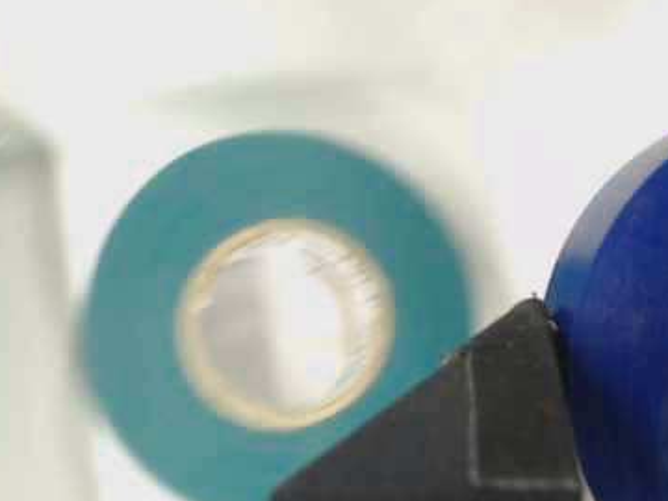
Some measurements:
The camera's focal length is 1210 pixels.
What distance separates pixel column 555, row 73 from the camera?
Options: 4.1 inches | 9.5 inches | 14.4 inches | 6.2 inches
9.5 inches
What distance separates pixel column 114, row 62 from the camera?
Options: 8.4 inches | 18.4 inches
8.4 inches
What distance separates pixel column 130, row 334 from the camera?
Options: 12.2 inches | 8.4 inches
8.4 inches
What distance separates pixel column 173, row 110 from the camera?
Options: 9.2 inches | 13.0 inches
9.2 inches
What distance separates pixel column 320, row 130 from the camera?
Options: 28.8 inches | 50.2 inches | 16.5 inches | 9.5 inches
9.5 inches
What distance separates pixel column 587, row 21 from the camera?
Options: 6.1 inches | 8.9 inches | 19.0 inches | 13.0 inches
8.9 inches
